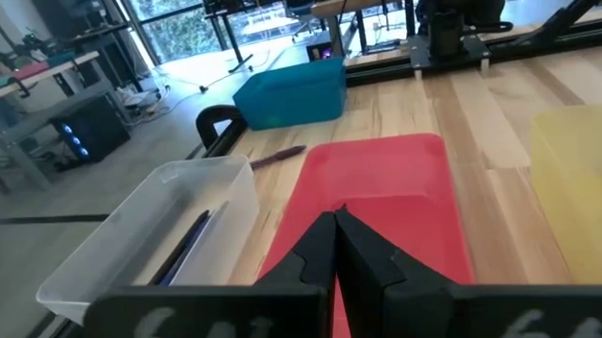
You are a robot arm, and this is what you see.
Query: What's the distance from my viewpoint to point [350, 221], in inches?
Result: 3.8in
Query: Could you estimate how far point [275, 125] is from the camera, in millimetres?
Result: 540mm
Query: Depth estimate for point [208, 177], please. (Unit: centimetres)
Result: 37.5cm
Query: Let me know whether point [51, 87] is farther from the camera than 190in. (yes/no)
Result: no
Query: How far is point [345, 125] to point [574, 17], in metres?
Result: 0.388m
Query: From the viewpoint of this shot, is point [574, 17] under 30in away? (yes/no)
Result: yes
